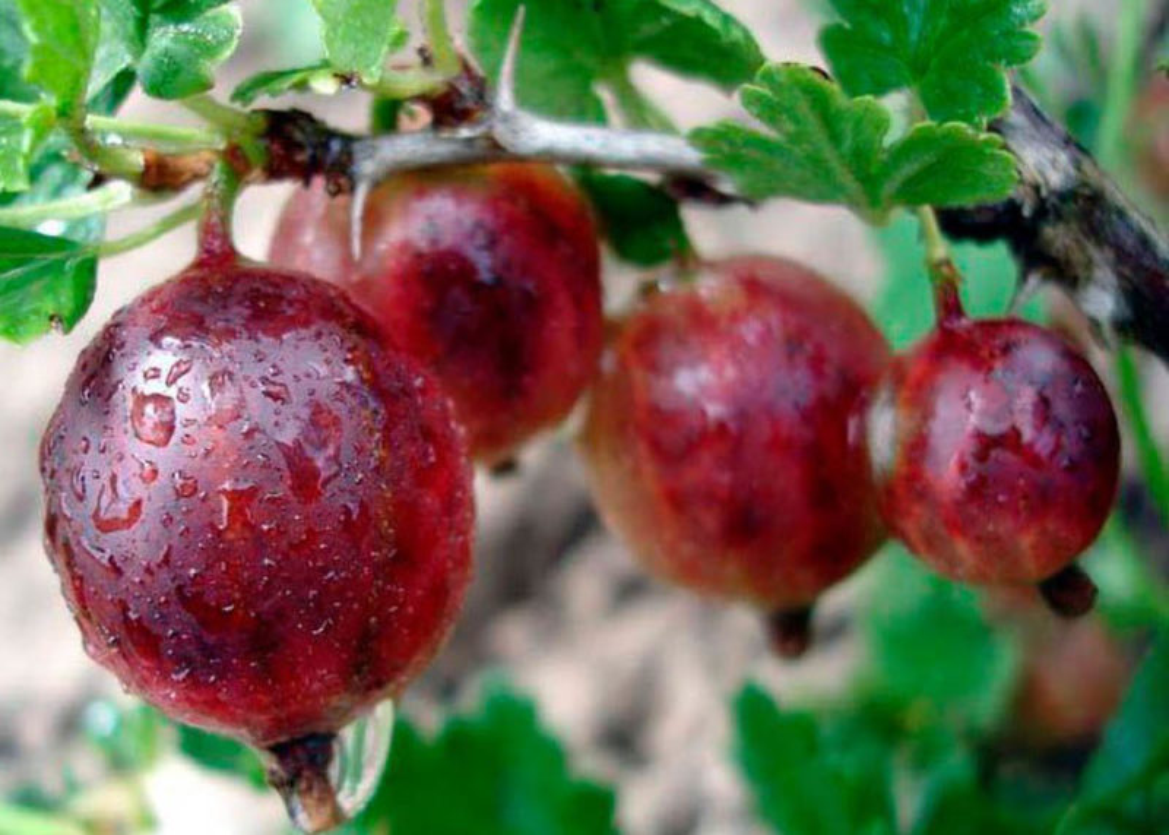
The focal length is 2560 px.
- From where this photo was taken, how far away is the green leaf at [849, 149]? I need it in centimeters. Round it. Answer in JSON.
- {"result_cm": 12}
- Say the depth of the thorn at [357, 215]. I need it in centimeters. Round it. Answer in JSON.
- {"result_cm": 12}
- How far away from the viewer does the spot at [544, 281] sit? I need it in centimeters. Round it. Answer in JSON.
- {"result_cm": 13}
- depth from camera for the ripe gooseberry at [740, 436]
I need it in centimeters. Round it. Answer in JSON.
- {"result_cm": 13}
